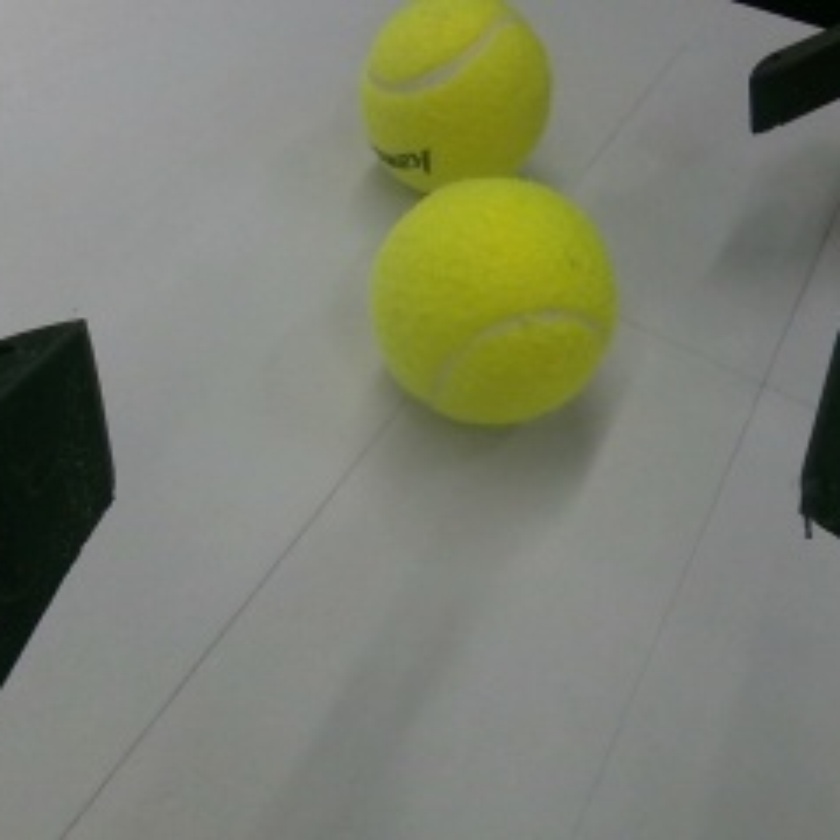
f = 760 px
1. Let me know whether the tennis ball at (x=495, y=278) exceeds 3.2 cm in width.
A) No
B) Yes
B) Yes
